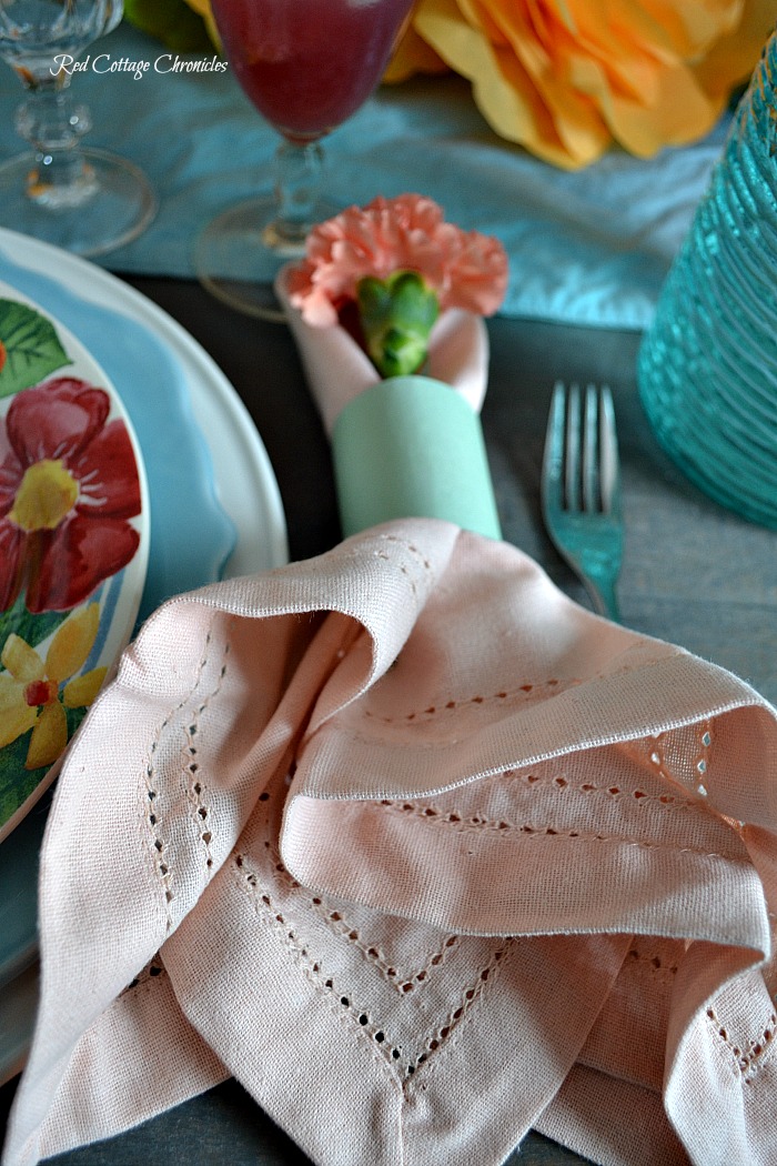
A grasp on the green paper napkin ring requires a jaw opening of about 47 mm.
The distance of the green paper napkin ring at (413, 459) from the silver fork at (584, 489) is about 58 mm.
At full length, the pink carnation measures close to 61 mm.
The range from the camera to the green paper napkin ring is 426 mm.
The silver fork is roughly 22 mm across.
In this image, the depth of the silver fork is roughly 458 mm.
